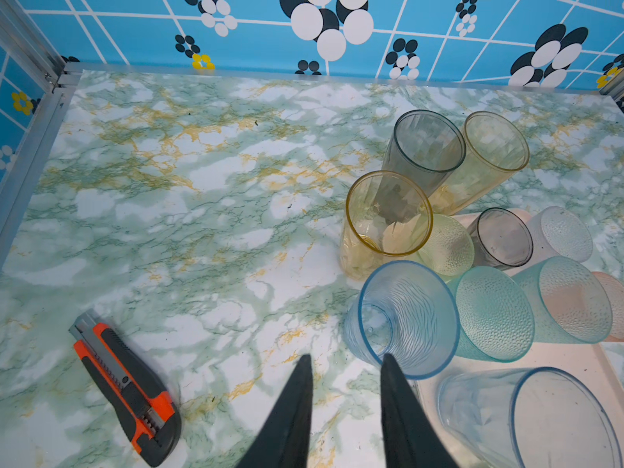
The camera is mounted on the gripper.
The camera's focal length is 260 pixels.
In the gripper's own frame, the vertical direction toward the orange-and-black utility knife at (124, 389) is down.
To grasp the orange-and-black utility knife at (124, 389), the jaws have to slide left.
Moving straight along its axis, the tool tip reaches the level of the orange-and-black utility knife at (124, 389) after 3.9 in.
